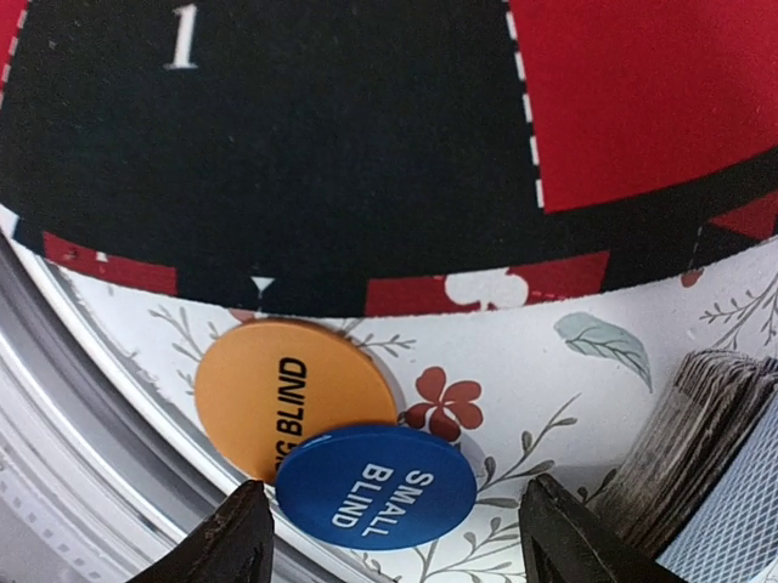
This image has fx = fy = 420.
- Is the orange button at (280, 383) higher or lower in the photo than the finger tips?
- higher
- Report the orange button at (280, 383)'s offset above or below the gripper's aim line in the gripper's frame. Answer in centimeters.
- 3.2 centimeters up
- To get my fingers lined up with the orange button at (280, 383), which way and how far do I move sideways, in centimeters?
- 2.5 centimeters to the left
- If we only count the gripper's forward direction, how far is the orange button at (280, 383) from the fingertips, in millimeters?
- 7 millimeters
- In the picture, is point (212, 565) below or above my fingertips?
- below
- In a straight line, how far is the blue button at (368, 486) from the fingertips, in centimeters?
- 0.9 centimeters
